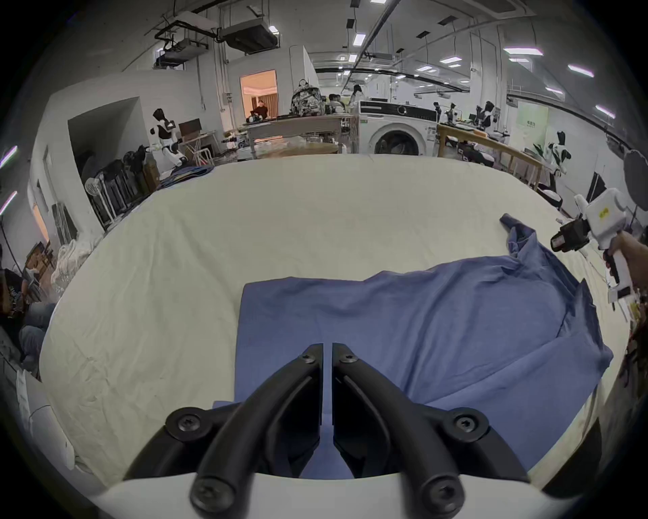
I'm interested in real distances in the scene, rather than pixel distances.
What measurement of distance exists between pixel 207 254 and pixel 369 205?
0.329 metres

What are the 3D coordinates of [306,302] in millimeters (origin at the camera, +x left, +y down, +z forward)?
(21, 49, 220)

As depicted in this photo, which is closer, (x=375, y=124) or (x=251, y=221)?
(x=251, y=221)

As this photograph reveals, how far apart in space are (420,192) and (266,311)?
1.498 feet

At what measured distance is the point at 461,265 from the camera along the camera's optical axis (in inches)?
9.68

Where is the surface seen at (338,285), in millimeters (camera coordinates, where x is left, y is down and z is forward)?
(-17, 31, 235)

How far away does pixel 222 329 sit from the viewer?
7.77 inches

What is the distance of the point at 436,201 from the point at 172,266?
584 mm

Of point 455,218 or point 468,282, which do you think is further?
point 455,218

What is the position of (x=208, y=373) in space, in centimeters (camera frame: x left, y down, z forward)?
(12.5, 12.2, 15.9)

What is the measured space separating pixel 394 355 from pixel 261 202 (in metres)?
0.402

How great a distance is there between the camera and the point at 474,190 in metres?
0.481

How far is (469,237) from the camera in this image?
30.4 cm

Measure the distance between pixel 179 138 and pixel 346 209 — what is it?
541.7cm

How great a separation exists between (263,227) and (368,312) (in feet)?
0.783

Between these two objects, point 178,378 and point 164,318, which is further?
point 164,318

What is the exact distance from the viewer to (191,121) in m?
3.222

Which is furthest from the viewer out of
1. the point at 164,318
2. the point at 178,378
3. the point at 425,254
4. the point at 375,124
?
the point at 375,124

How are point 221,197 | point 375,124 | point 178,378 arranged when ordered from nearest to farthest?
1. point 178,378
2. point 221,197
3. point 375,124

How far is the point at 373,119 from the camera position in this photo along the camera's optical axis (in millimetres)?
1042

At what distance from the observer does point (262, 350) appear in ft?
0.590

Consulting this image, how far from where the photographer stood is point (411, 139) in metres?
1.123

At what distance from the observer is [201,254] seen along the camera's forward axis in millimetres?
293
